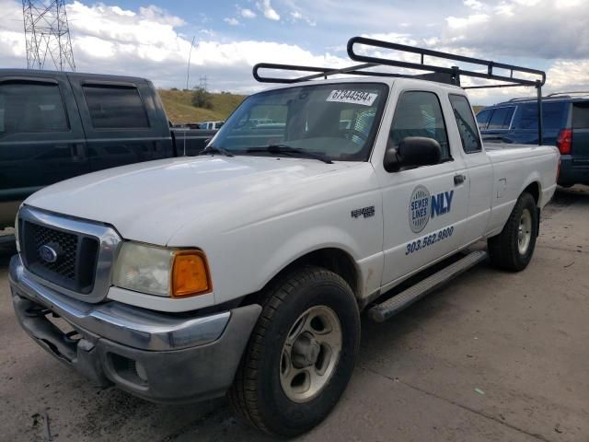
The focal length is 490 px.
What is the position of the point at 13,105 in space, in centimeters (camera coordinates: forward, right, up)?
(505, -290, 119)

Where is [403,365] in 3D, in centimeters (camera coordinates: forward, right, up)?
(326, 73, -96)

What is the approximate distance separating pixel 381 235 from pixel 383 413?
39.6 inches

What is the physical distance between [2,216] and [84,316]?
359 centimetres

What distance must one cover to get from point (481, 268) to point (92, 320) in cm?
436

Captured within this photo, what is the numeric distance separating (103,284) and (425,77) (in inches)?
148

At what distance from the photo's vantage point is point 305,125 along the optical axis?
3.35 meters

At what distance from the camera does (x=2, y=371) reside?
3.19 meters

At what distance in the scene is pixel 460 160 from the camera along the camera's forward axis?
382 cm

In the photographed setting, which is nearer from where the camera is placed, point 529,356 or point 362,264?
point 362,264

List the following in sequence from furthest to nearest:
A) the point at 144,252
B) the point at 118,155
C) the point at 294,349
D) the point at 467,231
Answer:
the point at 118,155 > the point at 467,231 > the point at 294,349 > the point at 144,252

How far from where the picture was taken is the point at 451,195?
3600 mm

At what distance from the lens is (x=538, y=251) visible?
600 cm

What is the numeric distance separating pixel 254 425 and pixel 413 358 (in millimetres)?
1426

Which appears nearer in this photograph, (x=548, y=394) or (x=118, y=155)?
(x=548, y=394)

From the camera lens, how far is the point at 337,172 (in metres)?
2.72

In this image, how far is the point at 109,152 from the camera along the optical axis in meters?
5.59

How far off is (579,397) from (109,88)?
545cm

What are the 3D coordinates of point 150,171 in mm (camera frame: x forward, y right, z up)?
(2859, -841, 288)

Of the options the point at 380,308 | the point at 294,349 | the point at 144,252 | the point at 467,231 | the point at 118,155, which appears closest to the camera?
the point at 144,252

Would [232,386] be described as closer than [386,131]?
Yes

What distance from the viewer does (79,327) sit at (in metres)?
2.16

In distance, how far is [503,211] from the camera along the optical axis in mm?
4602
